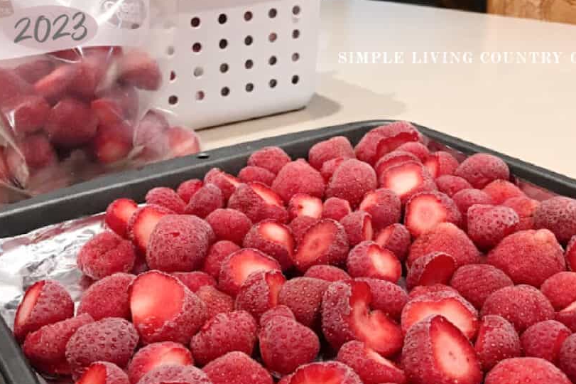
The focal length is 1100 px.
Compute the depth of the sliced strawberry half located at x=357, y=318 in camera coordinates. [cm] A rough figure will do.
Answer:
37 cm
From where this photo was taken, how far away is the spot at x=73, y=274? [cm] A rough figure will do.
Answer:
44 cm
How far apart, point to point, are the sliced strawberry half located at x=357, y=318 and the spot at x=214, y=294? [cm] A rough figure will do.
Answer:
6 cm
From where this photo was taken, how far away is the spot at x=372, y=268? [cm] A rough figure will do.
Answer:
40 cm
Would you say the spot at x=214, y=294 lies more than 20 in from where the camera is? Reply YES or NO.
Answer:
NO
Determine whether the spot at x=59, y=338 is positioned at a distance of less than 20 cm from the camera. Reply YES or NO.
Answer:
NO
